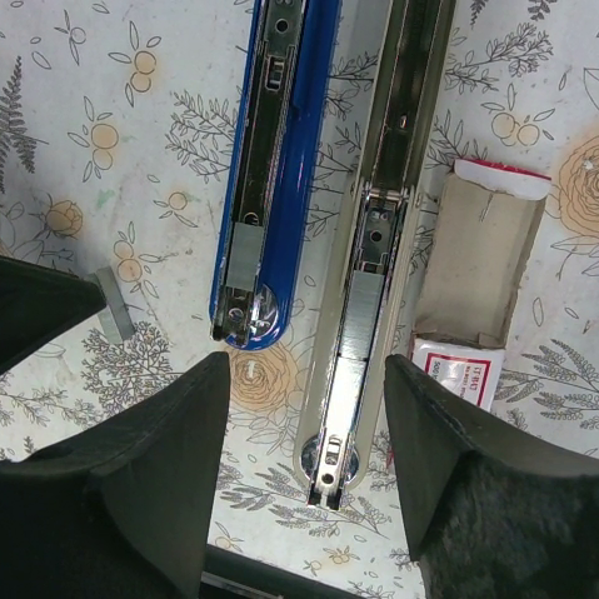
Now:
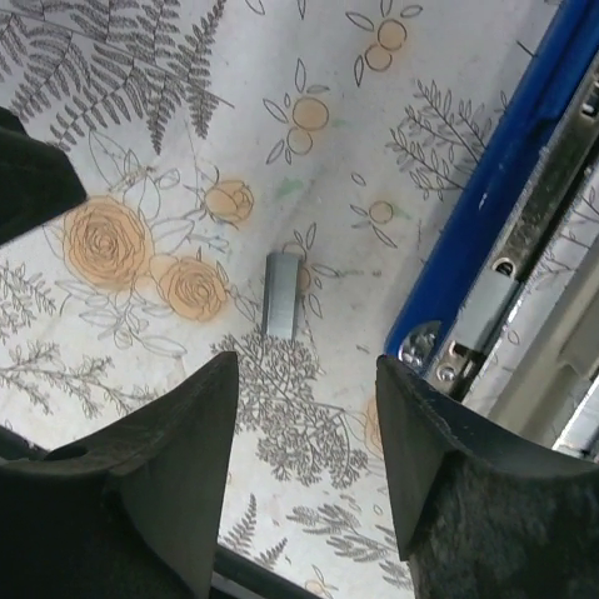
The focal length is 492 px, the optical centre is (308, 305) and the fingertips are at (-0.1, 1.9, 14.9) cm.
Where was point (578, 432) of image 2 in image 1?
[354, 344]
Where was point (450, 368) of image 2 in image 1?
[238, 310]
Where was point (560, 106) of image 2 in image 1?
[252, 86]
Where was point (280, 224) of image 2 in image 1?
[107, 228]
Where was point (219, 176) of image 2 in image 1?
[52, 200]
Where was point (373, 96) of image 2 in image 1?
[145, 112]
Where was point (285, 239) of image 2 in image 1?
[114, 239]
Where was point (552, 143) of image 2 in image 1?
[253, 114]
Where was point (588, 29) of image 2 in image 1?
[257, 25]
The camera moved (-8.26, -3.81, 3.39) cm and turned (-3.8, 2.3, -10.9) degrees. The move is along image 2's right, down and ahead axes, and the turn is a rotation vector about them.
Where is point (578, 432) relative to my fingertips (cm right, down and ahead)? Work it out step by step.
Same point in image 1: (354, 344)
Lens distortion: small
Without the rotation = (354, 344) rotated by (3.8, -2.3, 10.9) degrees = (329, 317)
Disparity in x = 329 - 578 = -249 px
Pixels from centre = 329 - 308 = 21 px
Depth = (focal length * move right - pixels from centre * move ahead) / disparity = (492 * (-8.26) - 21 * 3.39) / (-249) = (-4063.92 - 71.19) / (-249) = -4135.11 / (-249) = 16.6 cm
Right of the camera = (x - centre x) * depth / focal length = (578 - 308) * 16.6 / 492 = 9.1 cm
Down from the camera = (y - centre y) * depth / focal length = (432 - 305) * 16.6 / 492 = 4.3 cm
From the fingertips = (right, down, depth) - fingertips = (9.1, 4.3, 16.6) - (-0.1, 1.9, 14.9) = (9.2, 2.4, 1.7) cm
If I closed now, would that point be between the fingertips? no
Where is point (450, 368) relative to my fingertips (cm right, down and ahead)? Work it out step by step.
Same point in image 1: (238, 310)
Lens distortion: small
Without the rotation = (238, 310) rotated by (3.8, -2.3, 10.9) degrees = (221, 262)
Disparity in x = 221 - 450 = -229 px
Pixels from centre = 221 - 308 = -87 px
Depth = (focal length * move right - pixels from centre * move ahead) / disparity = (492 * (-8.26) - (-87) * 3.39) / (-229) = (-4063.92 - (-294.93)) / (-229) = -3768.99 / (-229) = 16.5 cm
Right of the camera = (x - centre x) * depth / focal length = (450 - 308) * 16.5 / 492 = 4.8 cm
Down from the camera = (y - centre y) * depth / focal length = (368 - 305) * 16.5 / 492 = 2.1 cm
From the fingertips = (right, down, depth) - fingertips = (4.8, 2.1, 16.5) - (-0.1, 1.9, 14.9) = (4.9, 0.2, 1.6) cm
If I closed now, would that point be between the fingertips? maybe
